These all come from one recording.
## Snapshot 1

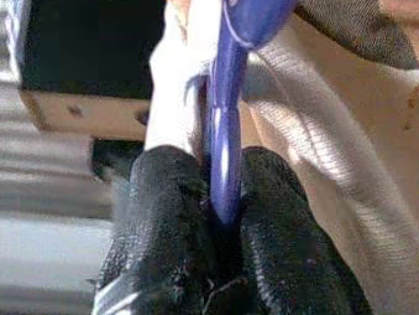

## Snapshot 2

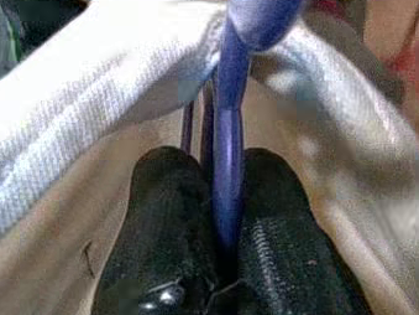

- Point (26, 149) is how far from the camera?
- around 0.068 metres
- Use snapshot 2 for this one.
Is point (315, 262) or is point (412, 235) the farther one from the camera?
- point (412, 235)
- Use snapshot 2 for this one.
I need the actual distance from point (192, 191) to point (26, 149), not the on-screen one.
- around 0.025 metres
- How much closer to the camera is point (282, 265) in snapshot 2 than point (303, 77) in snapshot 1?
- 0.041 metres
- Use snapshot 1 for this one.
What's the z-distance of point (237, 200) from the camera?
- around 0.073 metres
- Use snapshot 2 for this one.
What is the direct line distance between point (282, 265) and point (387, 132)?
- around 0.036 metres
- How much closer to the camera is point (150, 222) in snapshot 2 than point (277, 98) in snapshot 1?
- 0.037 metres
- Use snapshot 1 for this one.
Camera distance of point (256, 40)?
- around 0.060 metres
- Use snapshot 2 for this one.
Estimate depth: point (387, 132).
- around 0.088 metres
